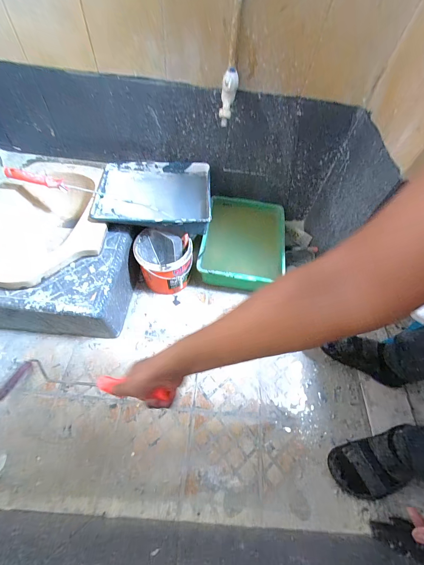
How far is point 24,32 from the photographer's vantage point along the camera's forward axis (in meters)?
0.683

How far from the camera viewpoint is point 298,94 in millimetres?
742

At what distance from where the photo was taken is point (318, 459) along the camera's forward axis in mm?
667

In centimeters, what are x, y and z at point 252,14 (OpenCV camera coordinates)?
(10.2, -66.8, 60.2)

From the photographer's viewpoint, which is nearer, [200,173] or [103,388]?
[103,388]

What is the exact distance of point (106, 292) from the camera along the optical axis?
684mm

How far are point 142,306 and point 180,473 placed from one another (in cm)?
50.9

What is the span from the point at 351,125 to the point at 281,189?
29.7 cm

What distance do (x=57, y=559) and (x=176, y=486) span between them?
29.1 centimetres

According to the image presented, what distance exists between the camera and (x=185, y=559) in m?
0.404

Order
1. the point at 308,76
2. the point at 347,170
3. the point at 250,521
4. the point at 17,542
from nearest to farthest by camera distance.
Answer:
the point at 17,542 < the point at 250,521 < the point at 308,76 < the point at 347,170

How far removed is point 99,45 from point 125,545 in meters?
1.296

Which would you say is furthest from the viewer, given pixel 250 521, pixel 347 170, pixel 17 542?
pixel 347 170

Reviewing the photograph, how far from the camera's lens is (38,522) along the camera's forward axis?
0.521 meters

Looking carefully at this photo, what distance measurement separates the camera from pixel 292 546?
48.1cm

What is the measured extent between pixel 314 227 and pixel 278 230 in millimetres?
144

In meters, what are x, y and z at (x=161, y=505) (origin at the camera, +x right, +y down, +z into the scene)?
(-0.124, 0.544, 0.591)

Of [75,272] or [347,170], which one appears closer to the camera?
[75,272]

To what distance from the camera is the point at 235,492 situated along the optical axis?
2.027ft

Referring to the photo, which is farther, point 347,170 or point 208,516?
point 347,170

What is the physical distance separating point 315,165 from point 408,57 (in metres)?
0.365

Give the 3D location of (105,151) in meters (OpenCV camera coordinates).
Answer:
(-0.408, -0.499, 0.925)

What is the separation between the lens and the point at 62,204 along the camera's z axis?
92.7 cm
